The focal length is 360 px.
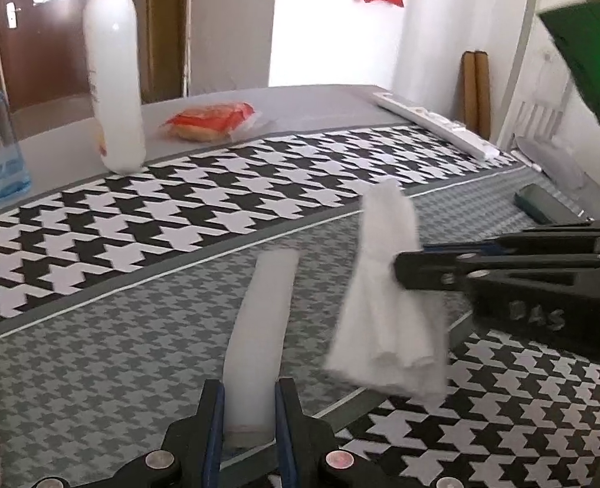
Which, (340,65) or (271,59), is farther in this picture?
(340,65)

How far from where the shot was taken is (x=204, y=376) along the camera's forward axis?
0.460 ft

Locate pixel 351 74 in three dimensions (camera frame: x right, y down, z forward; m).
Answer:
(0.251, -0.765, 1.504)

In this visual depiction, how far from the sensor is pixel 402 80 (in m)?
1.71

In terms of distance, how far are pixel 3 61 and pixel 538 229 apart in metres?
3.83

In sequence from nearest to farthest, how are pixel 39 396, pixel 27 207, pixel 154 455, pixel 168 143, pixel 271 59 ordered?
pixel 154 455, pixel 39 396, pixel 27 207, pixel 168 143, pixel 271 59

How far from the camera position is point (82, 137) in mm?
310

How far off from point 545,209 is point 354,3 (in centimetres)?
136.6

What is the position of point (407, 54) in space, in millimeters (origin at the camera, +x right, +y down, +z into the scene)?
(571, -972, 1618)

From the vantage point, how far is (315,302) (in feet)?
0.60

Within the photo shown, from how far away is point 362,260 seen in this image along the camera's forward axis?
19.0cm

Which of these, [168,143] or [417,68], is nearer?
[168,143]

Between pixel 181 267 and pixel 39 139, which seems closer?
pixel 181 267

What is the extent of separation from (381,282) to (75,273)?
0.17 metres

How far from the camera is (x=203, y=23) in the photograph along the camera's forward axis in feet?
5.08

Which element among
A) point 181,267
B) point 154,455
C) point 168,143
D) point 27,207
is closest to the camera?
point 154,455

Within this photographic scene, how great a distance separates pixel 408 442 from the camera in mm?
130

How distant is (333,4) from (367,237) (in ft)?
4.65

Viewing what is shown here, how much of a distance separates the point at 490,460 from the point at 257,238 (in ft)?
0.57

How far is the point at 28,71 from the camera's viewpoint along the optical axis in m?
2.42

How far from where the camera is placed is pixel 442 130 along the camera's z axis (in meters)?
0.42

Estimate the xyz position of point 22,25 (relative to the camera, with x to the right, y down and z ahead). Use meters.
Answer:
(-2.340, -2.138, 2.128)

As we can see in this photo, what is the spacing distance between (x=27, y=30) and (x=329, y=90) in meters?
3.44
